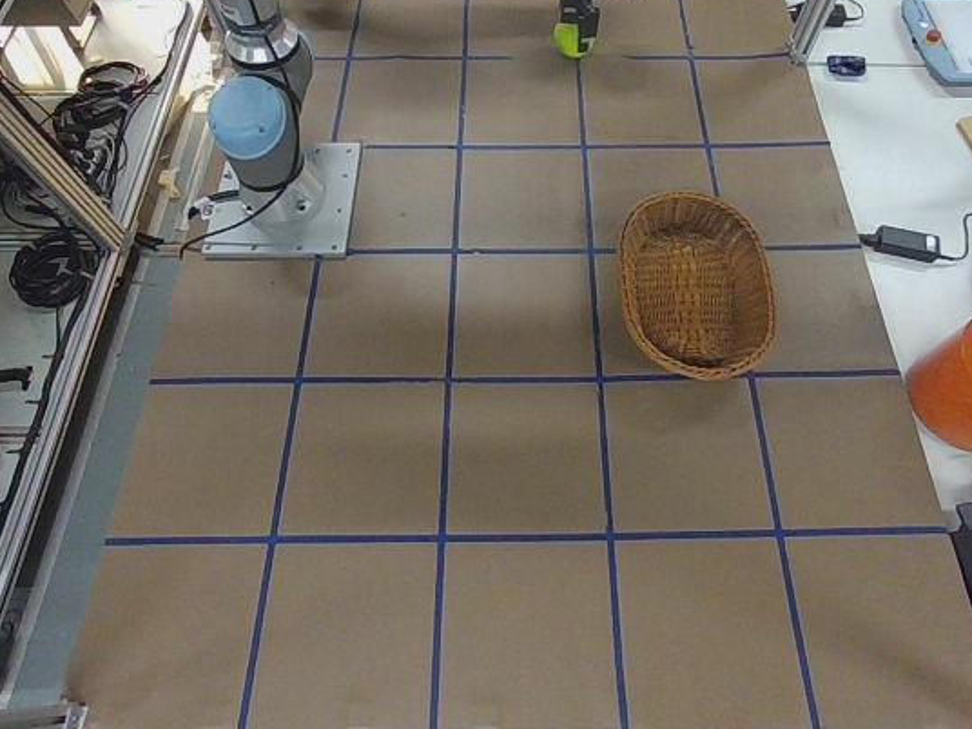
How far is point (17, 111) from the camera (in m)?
1.56
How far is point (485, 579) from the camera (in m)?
0.92
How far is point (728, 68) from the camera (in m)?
1.40
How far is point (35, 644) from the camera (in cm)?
159.5
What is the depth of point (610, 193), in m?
1.25
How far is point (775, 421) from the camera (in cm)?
102.6
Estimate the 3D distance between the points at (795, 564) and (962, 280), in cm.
66.4
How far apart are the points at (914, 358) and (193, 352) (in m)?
1.20
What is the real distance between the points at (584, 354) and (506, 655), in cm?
44.3
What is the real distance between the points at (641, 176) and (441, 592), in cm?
79.0
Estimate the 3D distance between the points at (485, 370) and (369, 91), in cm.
66.2
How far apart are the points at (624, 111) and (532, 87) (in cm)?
19.9
